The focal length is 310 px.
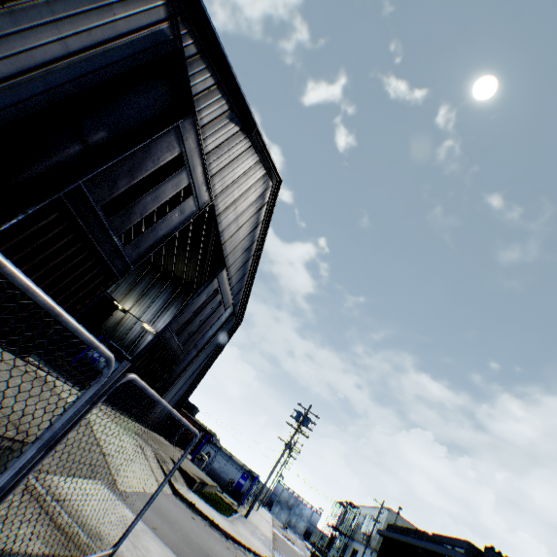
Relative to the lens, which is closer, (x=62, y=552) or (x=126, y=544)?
(x=62, y=552)

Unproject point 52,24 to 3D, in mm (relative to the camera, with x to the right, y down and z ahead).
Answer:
(-5663, -6336, 7876)

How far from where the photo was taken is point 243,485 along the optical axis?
31.2 m

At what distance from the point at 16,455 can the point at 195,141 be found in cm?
1224

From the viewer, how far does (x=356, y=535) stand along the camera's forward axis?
4787 centimetres

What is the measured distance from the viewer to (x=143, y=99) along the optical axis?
11.3 m

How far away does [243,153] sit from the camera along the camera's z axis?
17.1 meters

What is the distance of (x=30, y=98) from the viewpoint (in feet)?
26.9

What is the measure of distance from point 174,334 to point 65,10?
15.5 meters

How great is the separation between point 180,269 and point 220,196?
14.6 m

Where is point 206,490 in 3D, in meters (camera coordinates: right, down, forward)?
(-4.72, 13.77, 20.05)

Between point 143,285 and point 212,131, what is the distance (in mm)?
20804

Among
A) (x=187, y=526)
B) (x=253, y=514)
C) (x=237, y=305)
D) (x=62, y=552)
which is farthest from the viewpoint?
(x=253, y=514)

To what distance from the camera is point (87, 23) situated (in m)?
8.48

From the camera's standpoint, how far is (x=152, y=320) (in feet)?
95.5

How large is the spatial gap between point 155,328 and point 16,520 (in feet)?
85.1

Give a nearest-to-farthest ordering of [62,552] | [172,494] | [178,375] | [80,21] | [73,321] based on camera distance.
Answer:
1. [73,321]
2. [62,552]
3. [80,21]
4. [172,494]
5. [178,375]

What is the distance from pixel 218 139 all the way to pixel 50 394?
480 inches

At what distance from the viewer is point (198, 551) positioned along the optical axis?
30.1 ft

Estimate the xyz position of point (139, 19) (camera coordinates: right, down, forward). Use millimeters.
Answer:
(-4217, -7823, 9537)

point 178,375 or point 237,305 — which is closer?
point 178,375

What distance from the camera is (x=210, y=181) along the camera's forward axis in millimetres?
15432

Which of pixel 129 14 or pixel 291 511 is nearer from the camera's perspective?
pixel 129 14
